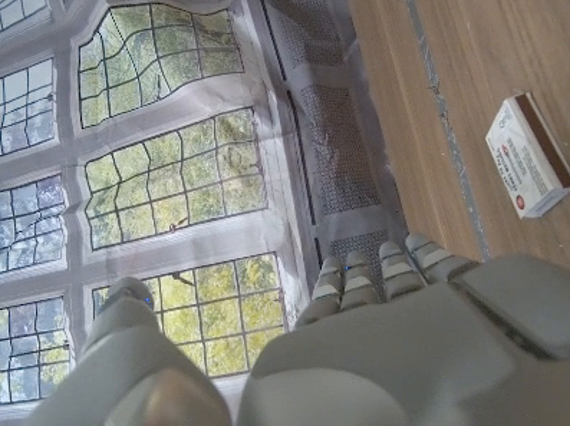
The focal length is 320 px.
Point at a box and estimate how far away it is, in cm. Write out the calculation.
Pixel: (534, 171)
Edges: (502, 106), (551, 205)
Apparent size = sqrt((551 - 502)^2 + (205 - 106)^2) = 110 px
Actual size ≈ 5.5 cm
Distance from the camera = focal length * actual size / apparent size = 320 * 5.5 / 110 = 16.0 cm
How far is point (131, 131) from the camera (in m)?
0.567
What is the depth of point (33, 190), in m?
0.629
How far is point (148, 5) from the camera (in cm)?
55.9
